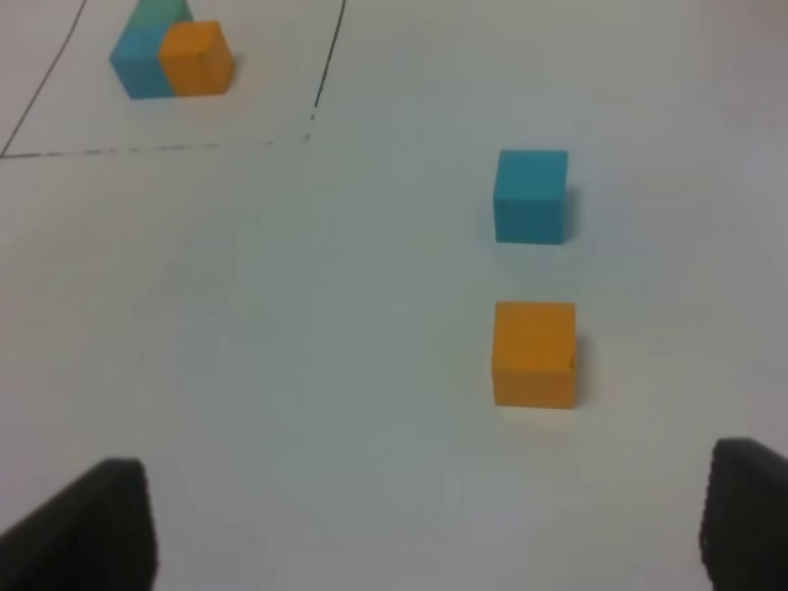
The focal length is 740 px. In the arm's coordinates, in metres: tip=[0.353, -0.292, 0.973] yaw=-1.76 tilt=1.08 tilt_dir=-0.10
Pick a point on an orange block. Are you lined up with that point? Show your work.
Orange block: pixel (534, 333)
Going straight down, the gripper lands: below the image
Error right in the image ≈ 0.034 m
Error up in the image ≈ 0.162 m
Image right, in the arm's axes = (cos(yaw), sin(yaw)) = (cos(-1.76), sin(-1.76)) = (-0.188, -0.982)
Image up, in the arm's axes = (-sin(yaw), cos(yaw)) = (0.982, -0.188)
Move = error right * image right + error up * image up = 0.034 * (-0.188, -0.982) + 0.162 * (0.982, -0.188) = (0.153, -0.064) m
New position = tip + move = (0.353, -0.292) + (0.153, -0.064) = (0.506, -0.356) m
Length of the move = sqrt(0.153^2 + (-0.064)^2) = 0.166 m
Lined up (within 0.02 m)? 0.166 >= 0.02, so no
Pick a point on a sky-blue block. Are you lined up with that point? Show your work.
Sky-blue block: pixel (530, 200)
Going straight down, the gripper lands: below the image
Error right in the image ≈ 0.042 m
Error up in the image ≈ 0.248 m
Image right, in the arm's axes = (cos(yaw), sin(yaw)) = (cos(-1.76), sin(-1.76)) = (-0.188, -0.982)
Image up, in the arm's axes = (-sin(yaw), cos(yaw)) = (0.982, -0.188)
Move = error right * image right + error up * image up = 0.042 * (-0.188, -0.982) + 0.248 * (0.982, -0.188) = (0.236, -0.088) m
New position = tip + move = (0.353, -0.292) + (0.236, -0.088) = (0.589, -0.380) m
Length of the move = sqrt(0.236^2 + (-0.088)^2) = 0.252 m
Lined up (within 0.02 m)? 0.252 >= 0.02, so no
